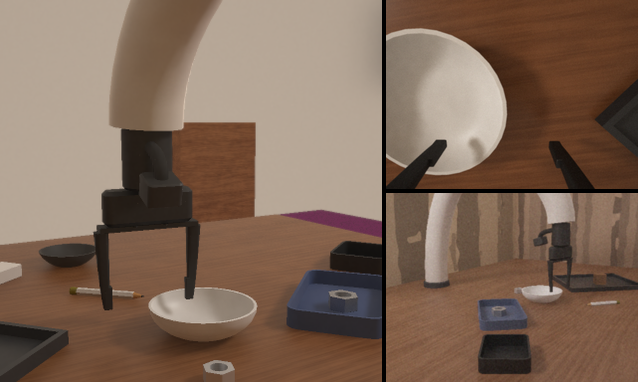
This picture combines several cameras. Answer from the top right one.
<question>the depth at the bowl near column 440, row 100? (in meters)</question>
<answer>Somewhere near 0.157 meters.</answer>
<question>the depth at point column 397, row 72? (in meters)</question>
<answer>Somewhere near 0.144 meters.</answer>
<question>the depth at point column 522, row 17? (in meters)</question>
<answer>Somewhere near 0.140 meters.</answer>
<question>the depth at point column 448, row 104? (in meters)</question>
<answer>Somewhere near 0.158 meters.</answer>
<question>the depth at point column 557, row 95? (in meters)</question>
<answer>Somewhere near 0.159 meters.</answer>
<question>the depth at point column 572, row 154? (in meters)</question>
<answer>Somewhere near 0.177 meters.</answer>
